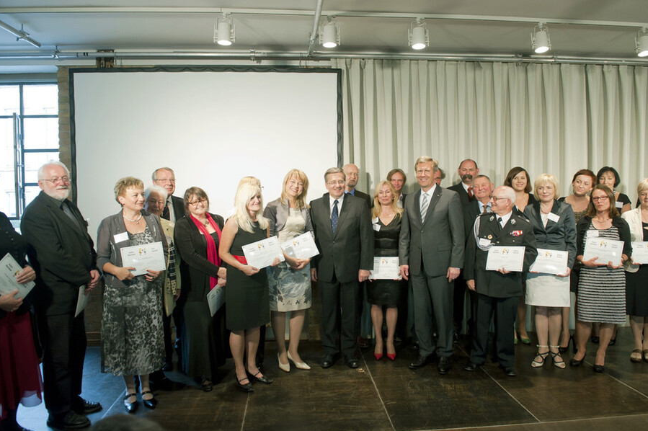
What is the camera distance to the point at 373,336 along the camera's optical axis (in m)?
4.75

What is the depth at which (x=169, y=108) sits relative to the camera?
15.6 feet

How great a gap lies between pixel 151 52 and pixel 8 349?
133 inches

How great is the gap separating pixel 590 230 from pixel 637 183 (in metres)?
2.60

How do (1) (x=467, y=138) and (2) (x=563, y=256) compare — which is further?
(1) (x=467, y=138)

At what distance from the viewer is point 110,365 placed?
9.74ft

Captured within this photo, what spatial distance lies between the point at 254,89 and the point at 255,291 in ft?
8.23

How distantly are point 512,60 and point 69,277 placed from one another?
16.5ft

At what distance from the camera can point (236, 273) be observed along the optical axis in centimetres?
327

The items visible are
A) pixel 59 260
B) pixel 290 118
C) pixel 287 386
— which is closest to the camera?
pixel 59 260

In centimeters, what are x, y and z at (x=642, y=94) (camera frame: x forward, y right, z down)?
(533, 405, -153)

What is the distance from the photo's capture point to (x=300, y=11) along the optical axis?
3.88 m

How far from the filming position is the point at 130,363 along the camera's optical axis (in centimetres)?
301

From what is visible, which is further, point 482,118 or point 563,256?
point 482,118

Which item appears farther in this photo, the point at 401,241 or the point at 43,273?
the point at 401,241

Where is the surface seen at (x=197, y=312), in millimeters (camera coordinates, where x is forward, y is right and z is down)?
(3324, -971, 746)

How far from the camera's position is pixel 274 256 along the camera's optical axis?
3.29 metres

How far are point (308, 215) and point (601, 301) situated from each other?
8.44ft

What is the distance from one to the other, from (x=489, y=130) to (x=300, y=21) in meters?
2.62

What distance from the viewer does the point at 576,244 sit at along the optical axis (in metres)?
3.67

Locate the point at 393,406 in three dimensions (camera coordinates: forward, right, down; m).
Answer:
(3.05, 0.50, 1.36)

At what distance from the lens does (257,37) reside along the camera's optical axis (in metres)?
4.53

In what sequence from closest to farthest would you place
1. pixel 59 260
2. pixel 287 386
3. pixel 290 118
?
pixel 59 260 → pixel 287 386 → pixel 290 118
